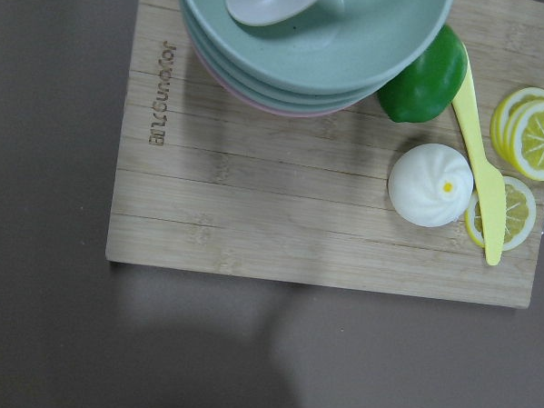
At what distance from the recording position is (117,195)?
0.959 ft

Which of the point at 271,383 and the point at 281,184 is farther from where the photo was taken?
the point at 271,383

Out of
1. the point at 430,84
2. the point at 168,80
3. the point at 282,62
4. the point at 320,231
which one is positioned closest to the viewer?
the point at 282,62

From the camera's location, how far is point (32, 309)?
307 mm

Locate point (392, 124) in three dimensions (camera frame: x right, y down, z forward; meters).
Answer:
(0.090, -0.060, 0.312)

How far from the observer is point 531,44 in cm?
32.5

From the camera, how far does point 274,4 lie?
0.229m

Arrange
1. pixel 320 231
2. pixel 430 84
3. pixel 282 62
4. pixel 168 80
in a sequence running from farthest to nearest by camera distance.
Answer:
1. pixel 320 231
2. pixel 168 80
3. pixel 430 84
4. pixel 282 62

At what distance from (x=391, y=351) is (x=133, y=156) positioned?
25.1 centimetres

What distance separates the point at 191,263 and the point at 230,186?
6.2cm

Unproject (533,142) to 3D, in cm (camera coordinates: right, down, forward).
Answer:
(19.7, -4.7, 31.2)

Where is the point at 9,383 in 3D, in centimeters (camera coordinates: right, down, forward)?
(-19.2, 13.1, 30.8)

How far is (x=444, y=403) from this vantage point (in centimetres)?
35.0

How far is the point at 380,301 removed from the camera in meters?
0.336

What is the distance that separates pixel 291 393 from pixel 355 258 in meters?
0.121

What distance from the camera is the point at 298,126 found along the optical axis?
30.3 cm

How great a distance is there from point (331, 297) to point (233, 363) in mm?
92

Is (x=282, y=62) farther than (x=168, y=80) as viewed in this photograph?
No

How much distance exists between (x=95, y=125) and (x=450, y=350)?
1.081 feet

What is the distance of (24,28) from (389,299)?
1.094ft

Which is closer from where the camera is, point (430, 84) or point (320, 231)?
point (430, 84)

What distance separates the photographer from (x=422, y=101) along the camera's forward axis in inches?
10.67

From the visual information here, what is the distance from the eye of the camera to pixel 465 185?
287mm
